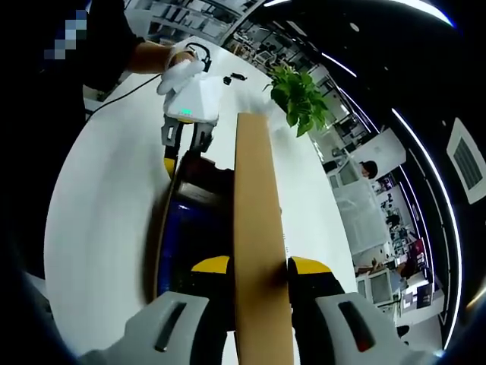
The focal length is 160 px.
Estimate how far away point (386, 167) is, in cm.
385.6
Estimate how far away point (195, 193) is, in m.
0.27
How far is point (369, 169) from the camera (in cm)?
181.1
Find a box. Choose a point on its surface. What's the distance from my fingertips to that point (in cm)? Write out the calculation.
Where the fingertips would meet: at (267, 251), depth ≈ 12.8 cm
Box: at (262, 304), depth ≈ 8.5 cm
Ahead = object depth - fingertip depth = 8.5 - 12.8 = -4.3 cm
Right of the fingertips ≈ -0.6 cm
Down from the fingertips ≈ 2.4 cm
Distance = √(ahead² + right² + down²) = √((-4.3)² + (-0.6)² + 2.4²) = 5.0 cm
